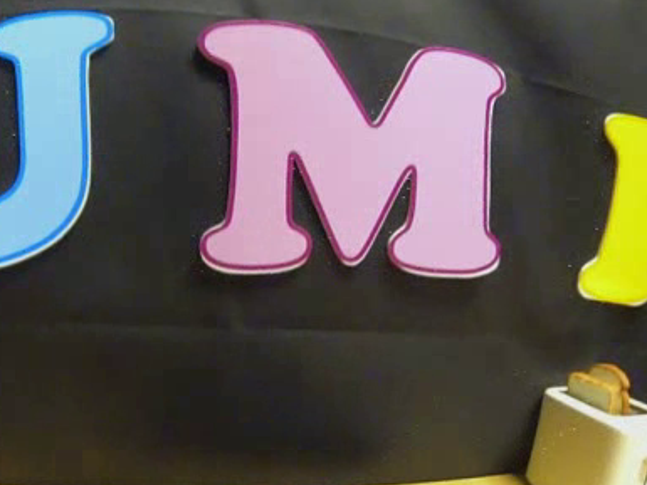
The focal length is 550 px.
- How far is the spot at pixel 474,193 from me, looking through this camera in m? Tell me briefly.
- Somewhere near 0.616 m.
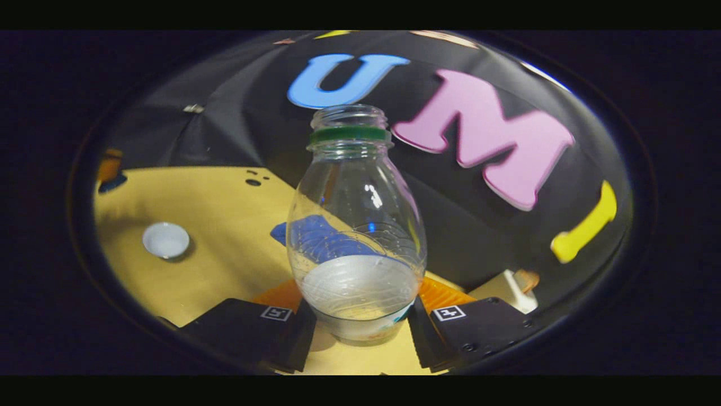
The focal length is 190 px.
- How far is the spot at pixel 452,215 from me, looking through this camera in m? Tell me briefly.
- Somewhere near 0.371 m.
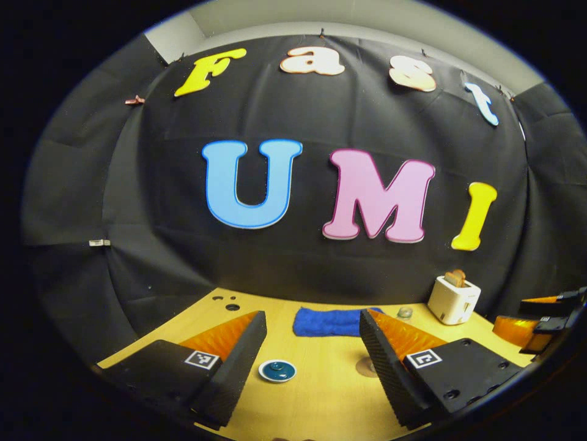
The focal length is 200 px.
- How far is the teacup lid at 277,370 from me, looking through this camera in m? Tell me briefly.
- Somewhere near 0.290 m.
